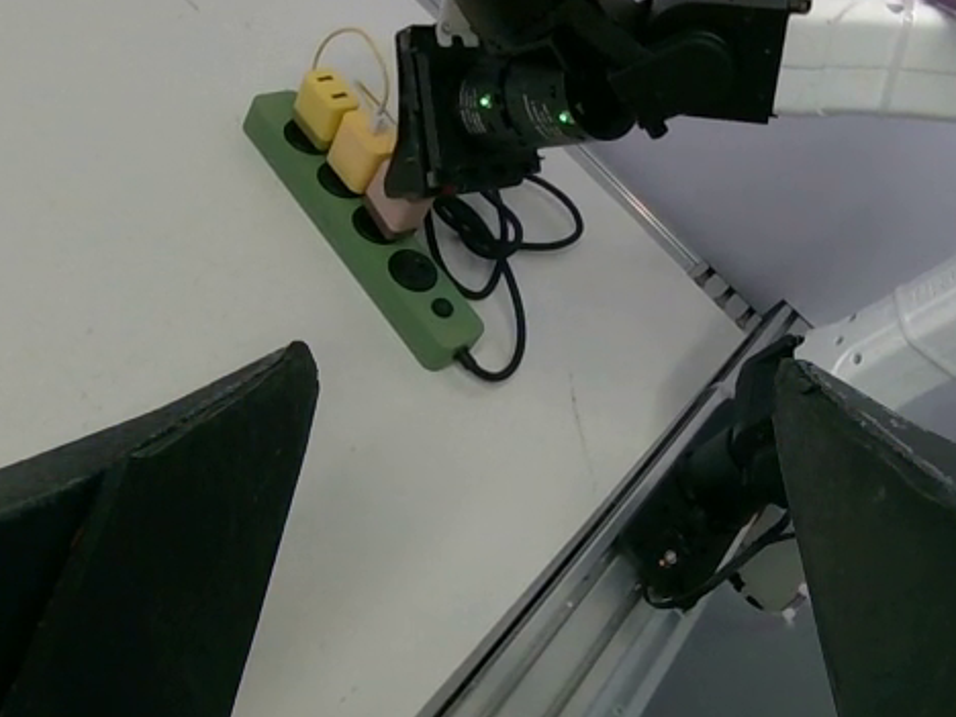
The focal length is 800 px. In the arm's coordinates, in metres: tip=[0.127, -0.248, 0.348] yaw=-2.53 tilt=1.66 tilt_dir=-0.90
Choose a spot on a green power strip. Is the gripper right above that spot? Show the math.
Green power strip: pixel (403, 280)
Where the gripper would land: below the image
Error right in the image ≈ 0.039 m
Error up in the image ≈ 0.303 m
Image right, in the arm's axes = (cos(yaw), sin(yaw)) = (cos(-2.53), sin(-2.53)) = (-0.819, -0.574)
Image up, in the arm's axes = (-sin(yaw), cos(yaw)) = (0.574, -0.819)
Move = error right · image right + error up · image up = 0.039 · (-0.819, -0.574) + 0.303 · (0.574, -0.819) = (0.142, -0.271) m
Target = tip + move = (0.127, -0.248) + (0.142, -0.271) = (0.269, -0.519) m
Distance to move = √(0.142² + (-0.271)²) = 0.306 m
Lined up (within 0.02 m)? 0.306 ≥ 0.02, so no
